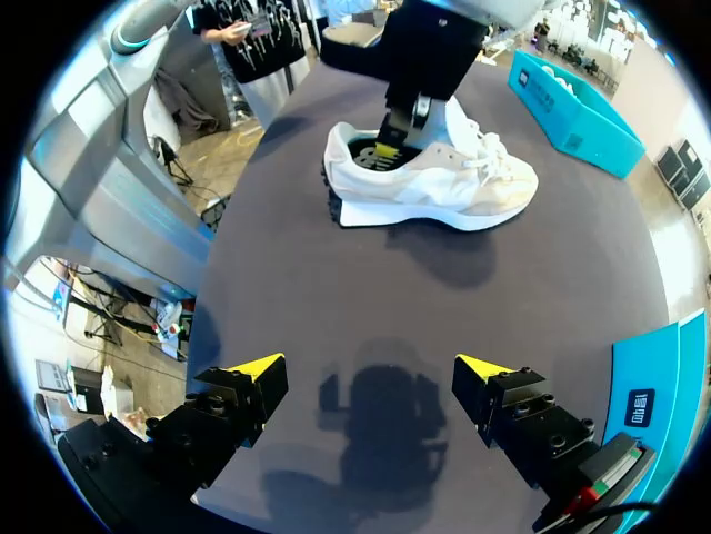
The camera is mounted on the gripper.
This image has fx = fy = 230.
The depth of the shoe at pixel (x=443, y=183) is 23.0 cm.
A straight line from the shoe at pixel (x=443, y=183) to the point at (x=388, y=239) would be 9.9 cm long.
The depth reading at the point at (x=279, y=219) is 31.5 cm.
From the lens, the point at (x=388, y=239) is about 28.8 cm away.
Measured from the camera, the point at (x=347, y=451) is 20.3 cm away.
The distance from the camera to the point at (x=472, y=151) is 21.3 cm.
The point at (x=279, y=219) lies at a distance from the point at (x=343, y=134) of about 15.7 cm.
